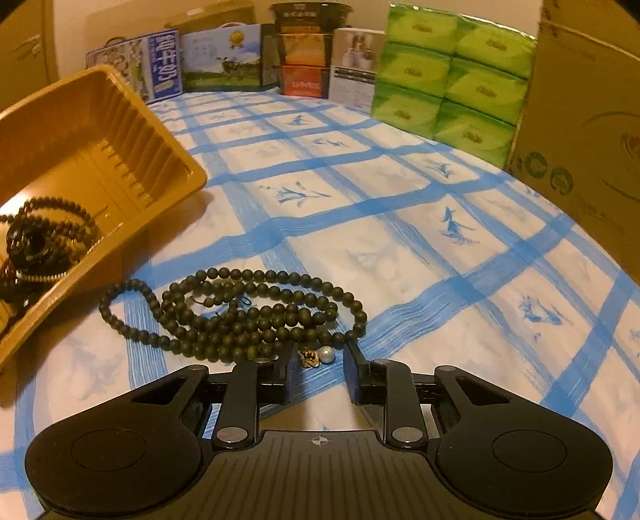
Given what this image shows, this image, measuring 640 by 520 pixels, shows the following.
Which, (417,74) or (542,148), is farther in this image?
(417,74)

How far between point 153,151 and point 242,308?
0.635 ft

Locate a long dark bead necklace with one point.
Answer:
[240, 316]

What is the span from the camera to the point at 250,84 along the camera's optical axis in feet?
2.190

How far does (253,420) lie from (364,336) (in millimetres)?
123

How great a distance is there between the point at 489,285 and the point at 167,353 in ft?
0.781

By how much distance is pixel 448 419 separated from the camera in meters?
0.069

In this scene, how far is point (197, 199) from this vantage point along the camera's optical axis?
0.911 ft

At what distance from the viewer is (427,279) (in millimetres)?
214

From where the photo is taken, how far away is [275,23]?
541 mm

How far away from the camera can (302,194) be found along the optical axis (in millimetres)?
289

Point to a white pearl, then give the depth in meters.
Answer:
(327, 353), 0.165 meters

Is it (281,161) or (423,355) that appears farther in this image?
(281,161)

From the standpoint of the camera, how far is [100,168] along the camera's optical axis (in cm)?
24.0

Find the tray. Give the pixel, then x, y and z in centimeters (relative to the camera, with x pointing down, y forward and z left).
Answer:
(92, 160), at (-12.5, 23.5, 24.3)

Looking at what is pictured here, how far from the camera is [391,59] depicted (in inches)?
16.33

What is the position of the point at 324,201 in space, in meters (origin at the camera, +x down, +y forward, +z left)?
(-0.071, 0.281, -0.006)

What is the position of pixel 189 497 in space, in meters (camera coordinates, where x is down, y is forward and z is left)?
(0.038, 0.037, 0.022)

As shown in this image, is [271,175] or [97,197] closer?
[97,197]

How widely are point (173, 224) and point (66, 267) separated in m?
0.109
